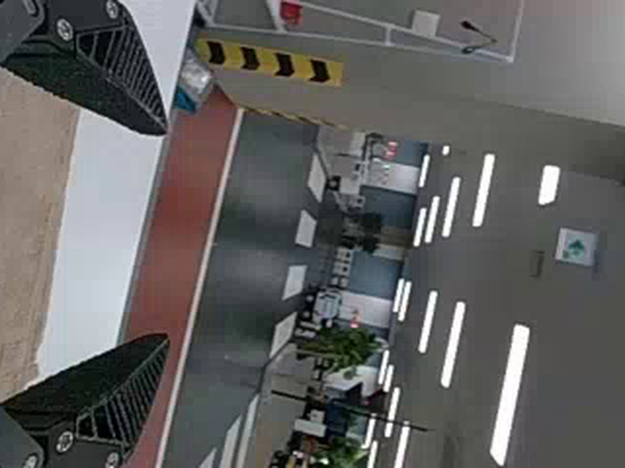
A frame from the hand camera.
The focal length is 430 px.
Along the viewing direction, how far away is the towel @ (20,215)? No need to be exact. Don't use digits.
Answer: Thirty-eight centimetres
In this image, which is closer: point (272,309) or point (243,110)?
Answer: Point (243,110)
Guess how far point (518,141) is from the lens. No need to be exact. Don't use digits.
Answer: Two hundred forty-six centimetres
